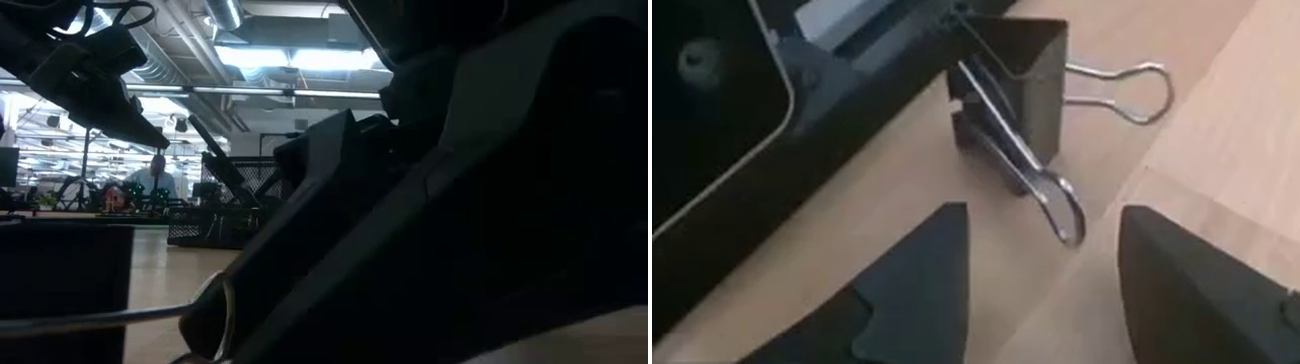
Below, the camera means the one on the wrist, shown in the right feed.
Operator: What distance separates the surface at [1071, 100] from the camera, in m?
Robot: 0.134 m
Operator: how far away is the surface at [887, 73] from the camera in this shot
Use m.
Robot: 0.131 m
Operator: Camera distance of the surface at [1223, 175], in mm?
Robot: 122 mm
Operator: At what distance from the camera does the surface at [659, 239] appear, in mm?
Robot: 102 mm
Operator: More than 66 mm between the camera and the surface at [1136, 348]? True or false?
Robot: true
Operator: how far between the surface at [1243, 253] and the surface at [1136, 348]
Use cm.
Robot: 2.9 cm
